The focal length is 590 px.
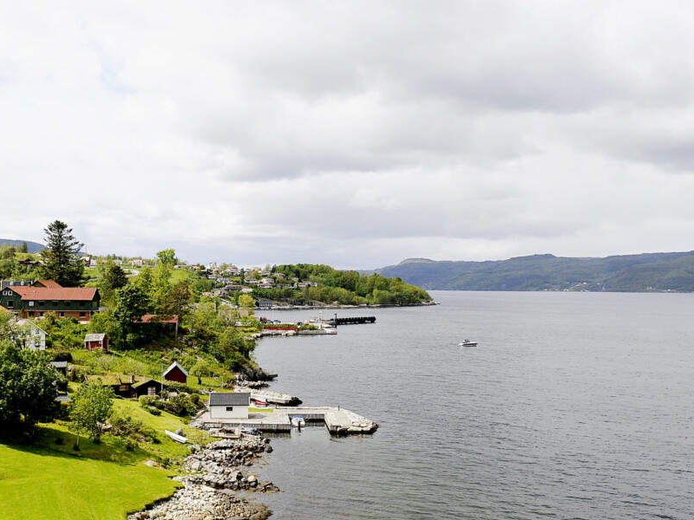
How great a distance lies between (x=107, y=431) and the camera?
5549 cm

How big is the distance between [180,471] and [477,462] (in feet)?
95.1

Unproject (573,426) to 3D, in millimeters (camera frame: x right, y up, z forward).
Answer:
(27911, -20709, 75121)

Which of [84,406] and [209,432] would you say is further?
[209,432]

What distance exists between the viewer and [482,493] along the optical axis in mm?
51815

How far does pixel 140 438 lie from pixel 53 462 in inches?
441

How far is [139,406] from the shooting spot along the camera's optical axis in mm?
68449

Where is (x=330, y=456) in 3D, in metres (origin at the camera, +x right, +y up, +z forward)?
(-1.75, -20.16, 60.65)

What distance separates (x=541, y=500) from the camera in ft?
166

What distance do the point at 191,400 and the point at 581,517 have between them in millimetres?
47305

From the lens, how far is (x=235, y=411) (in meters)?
70.6

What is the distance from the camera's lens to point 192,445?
59581 mm

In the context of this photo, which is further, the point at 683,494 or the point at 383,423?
the point at 383,423

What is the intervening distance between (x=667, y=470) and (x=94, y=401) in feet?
180

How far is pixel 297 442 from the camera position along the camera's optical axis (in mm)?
65583

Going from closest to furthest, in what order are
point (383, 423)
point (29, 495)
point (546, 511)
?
point (29, 495) < point (546, 511) < point (383, 423)

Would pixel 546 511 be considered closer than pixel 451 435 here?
Yes

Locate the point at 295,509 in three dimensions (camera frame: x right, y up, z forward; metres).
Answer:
(-4.11, -19.51, 46.11)

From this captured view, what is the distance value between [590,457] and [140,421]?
152 feet

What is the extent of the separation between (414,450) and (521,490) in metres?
13.4

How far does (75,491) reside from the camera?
41.2 meters

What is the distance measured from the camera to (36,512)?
3689 centimetres

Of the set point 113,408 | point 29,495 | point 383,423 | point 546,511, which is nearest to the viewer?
point 29,495
